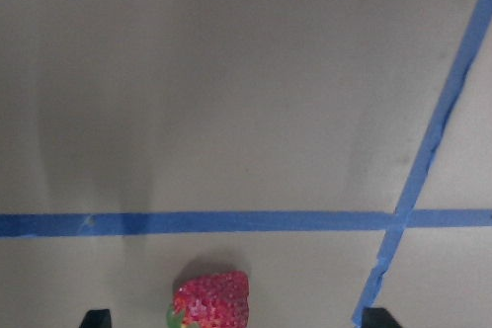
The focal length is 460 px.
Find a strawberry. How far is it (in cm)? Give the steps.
Pixel: (208, 310)
Edges: (168, 321), (248, 309)
Size in the image = √((248 - 168)² + (321 - 309)²) = 81 px
Physical size ≈ 3.2 cm
Distance from the camera = focal length · physical size / size in the image = 460 · 3.2 / 81 = 18.2 cm
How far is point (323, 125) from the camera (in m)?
0.177
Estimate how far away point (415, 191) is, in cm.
20.6
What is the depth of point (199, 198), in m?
0.178
